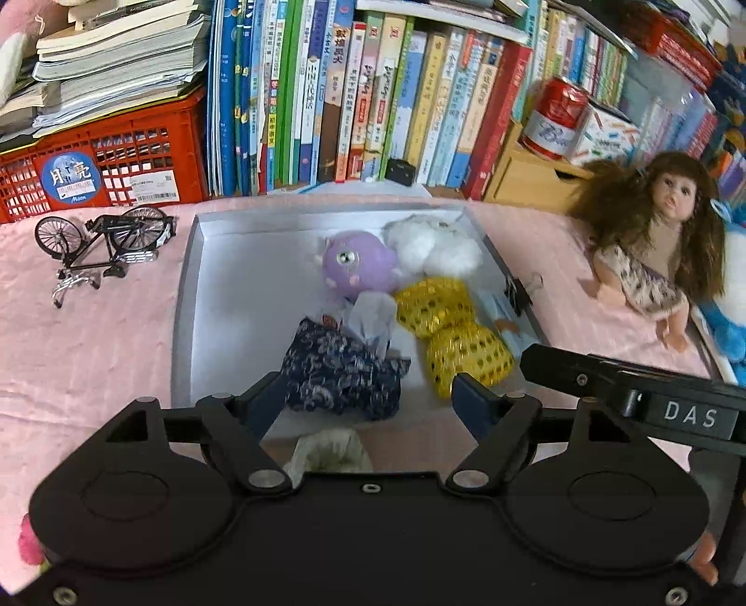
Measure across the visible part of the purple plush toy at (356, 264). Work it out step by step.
True size ~ 6.9 cm
Opposite edges: (323, 272), (396, 255)
Apparent size = sqrt((396 - 323)**2 + (272 - 255)**2) = 75 px
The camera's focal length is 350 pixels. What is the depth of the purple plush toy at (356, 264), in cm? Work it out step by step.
Distance from the camera = focal length * true size / apparent size = 350 * 6.9 / 75 = 32.2 cm
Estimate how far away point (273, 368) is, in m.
0.258
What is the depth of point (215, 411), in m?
0.084
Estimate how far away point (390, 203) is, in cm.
37.3
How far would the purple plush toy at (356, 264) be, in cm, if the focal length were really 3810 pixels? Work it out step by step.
Distance from the camera = focal length * true size / apparent size = 3810 * 6.9 / 75 = 350.5 cm
